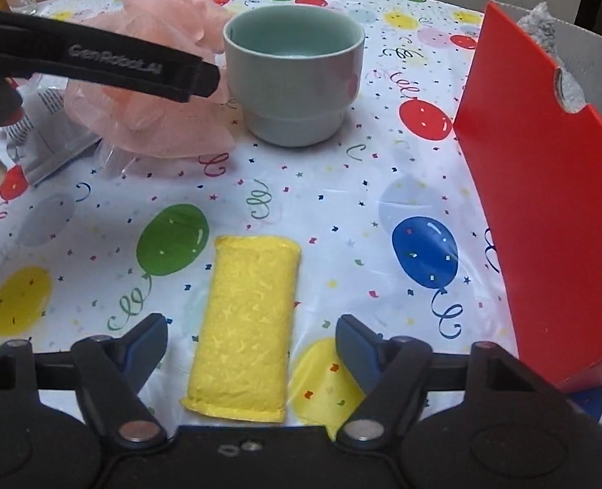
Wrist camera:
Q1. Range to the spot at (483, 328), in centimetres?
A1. Around 17.9 centimetres

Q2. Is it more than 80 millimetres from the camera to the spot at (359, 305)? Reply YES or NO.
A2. YES

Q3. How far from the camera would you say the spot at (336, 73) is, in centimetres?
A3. Around 19.7 centimetres

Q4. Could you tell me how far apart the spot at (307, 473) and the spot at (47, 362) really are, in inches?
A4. Around 2.7 inches

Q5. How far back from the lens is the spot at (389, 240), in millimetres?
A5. Around 206 millimetres

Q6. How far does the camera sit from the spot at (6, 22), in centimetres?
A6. Around 7.7 centimetres

